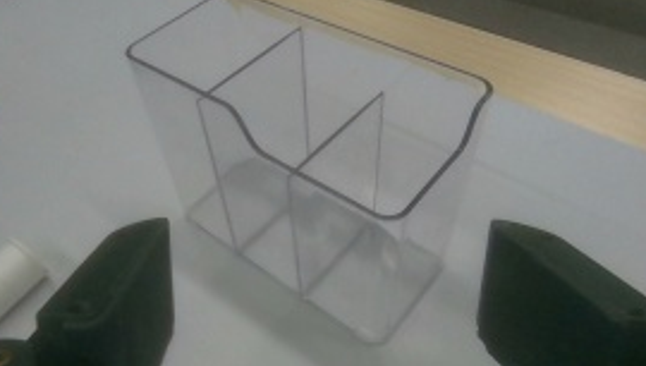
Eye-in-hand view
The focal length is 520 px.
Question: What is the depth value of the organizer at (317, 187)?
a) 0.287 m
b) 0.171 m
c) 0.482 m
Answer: b

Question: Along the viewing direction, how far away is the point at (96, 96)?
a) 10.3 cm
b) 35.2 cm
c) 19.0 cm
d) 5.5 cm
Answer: b

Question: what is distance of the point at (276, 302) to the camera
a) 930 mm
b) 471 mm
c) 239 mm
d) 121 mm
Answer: c

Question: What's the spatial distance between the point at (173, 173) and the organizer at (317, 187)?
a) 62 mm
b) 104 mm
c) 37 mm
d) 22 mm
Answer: b

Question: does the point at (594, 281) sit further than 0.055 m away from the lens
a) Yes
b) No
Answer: a

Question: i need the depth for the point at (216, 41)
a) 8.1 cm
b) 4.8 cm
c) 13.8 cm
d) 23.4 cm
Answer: d

